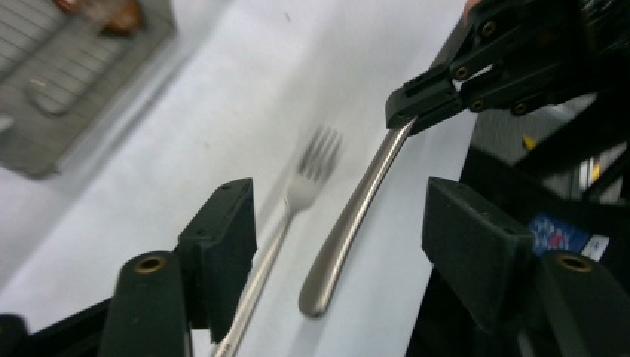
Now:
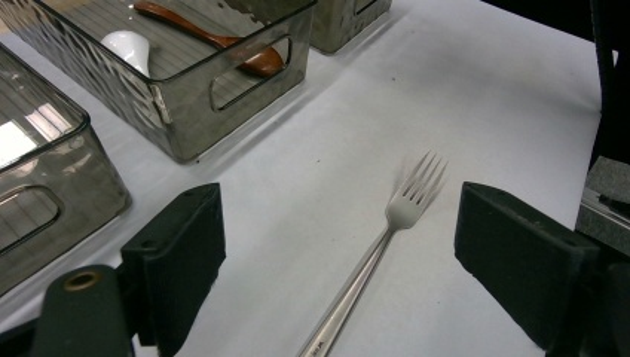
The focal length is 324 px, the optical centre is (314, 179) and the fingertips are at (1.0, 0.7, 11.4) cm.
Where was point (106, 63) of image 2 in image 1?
out of view
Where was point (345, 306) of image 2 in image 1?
[248, 303]
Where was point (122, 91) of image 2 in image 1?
out of view
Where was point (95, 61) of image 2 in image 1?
out of view
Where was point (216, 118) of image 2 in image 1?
[67, 107]
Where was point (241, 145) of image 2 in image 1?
[110, 140]
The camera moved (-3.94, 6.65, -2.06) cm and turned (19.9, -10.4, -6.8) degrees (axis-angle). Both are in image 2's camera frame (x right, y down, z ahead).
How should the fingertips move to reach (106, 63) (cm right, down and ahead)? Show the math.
Same point in image 1: out of view, so can't triangulate
Estimated depth ≈ 20.1 cm
Right of the camera ≈ -13.1 cm
Down from the camera ≈ -7.3 cm
Offset = (right, down, depth) - fingertips = (-13.1, -7.3, 20.1) - (1.0, 0.7, 11.4) = (-14.1, -8.0, 8.7) cm
Between the fingers? no
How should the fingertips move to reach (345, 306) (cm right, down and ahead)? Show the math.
Same point in image 1: (248, 303)
Lens distortion: small
Without the rotation = (248, 303) rotated by (-19.9, 10.4, 6.8) degrees = (276, 445)
Parallax in y = 445 - 306 = 139 px
Pixels from centre = 445 - 179 = 266 px
Depth = (focal length · move down - pixels from centre · move ahead) / parallax = (324 · 6.65 - 266 · (-2.06)) / 139 = (2154.6 - (-547.96)) / 139 = 2702.56 / 139 = 19.4 cm
Right of the camera = (x - centre x) · depth / focal length = (345 - 314) · 19.4 / 324 = 1.9 cm
Down from the camera = (y - centre y) · depth / focal length = (306 - 179) · 19.4 / 324 = 7.6 cm
Offset = (right, down, depth) - fingertips = (1.9, 7.6, 19.4) - (1.0, 0.7, 11.4) = (0.9, 6.9, 8.0) cm
Between the fingers? no
